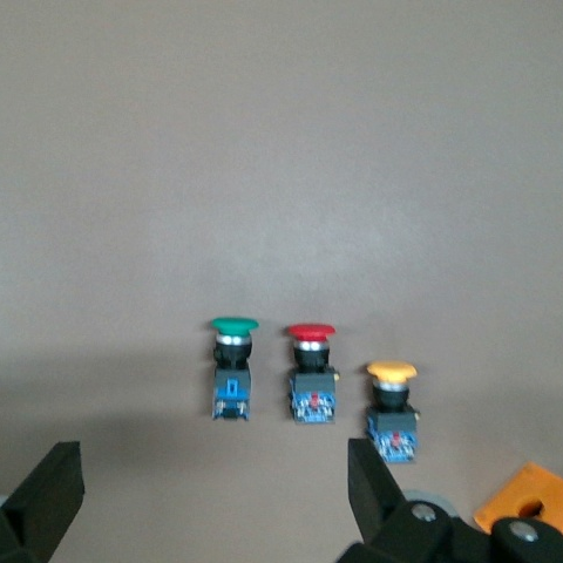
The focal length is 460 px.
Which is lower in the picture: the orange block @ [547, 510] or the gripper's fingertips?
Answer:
the orange block @ [547, 510]
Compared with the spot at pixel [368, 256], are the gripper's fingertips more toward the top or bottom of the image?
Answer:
bottom
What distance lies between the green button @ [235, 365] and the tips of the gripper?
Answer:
0.191 m
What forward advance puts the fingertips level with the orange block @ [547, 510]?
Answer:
0.163 m
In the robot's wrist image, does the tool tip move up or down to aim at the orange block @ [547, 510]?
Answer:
down
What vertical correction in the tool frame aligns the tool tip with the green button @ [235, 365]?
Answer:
down: 0.026 m
